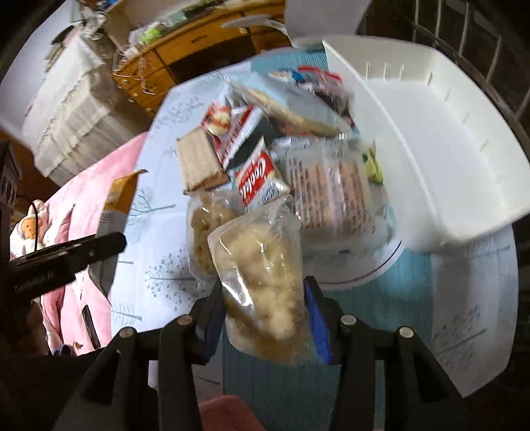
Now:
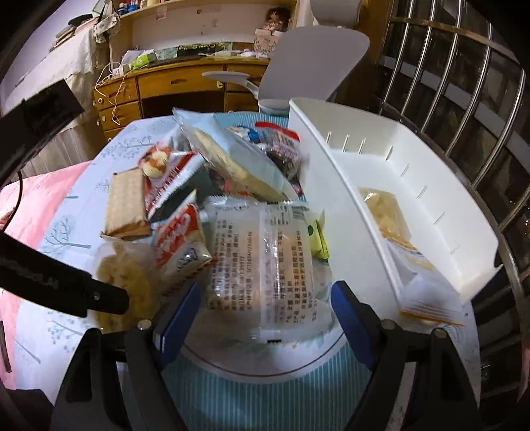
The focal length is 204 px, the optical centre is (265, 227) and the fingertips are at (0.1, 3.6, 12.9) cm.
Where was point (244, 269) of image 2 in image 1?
[317, 195]
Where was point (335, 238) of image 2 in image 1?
[386, 163]
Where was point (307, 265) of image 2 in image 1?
[365, 188]
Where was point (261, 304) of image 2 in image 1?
[332, 222]
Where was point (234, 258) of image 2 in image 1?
[307, 187]
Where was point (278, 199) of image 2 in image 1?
[334, 132]
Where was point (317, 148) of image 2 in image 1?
[360, 87]
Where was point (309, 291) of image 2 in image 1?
[368, 209]
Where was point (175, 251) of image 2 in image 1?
[258, 189]
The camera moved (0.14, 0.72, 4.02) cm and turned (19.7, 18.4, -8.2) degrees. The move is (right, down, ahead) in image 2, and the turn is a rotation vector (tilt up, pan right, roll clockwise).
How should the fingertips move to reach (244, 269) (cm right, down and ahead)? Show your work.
In image 1: (317, 195)
Lens distortion: small
Without the rotation = (317, 195) rotated by (-19.7, -18.4, 8.2) degrees = (249, 269)
Shift in x = 249 - 244 = 5 px, too small to triangulate
Depth by eye ≈ 13.7 cm
Right of the camera = (x - centre x) * depth / focal length = (244 - 265) * 13.7 / 204 = -1.4 cm
Down from the camera = (y - centre y) * depth / focal length = (269 - 227) * 13.7 / 204 = 2.8 cm
Offset = (right, down, depth) - fingertips = (-1.4, 2.8, 13.7) - (0.1, 3.6, 12.9) = (-1.5, -0.8, 0.8) cm
Is that point where the fingertips would close? maybe
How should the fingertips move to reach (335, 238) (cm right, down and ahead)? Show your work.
In image 1: (386, 163)
Lens distortion: too large to triangulate
Depth by eye ≈ 17.7 cm
Right of the camera ≈ 6.3 cm
Down from the camera ≈ 1.0 cm
Offset = (right, down, depth) - fingertips = (6.3, 1.0, 17.7) - (0.1, 3.6, 12.9) = (6.2, -2.6, 4.8) cm
Is that point where the fingertips would close? no
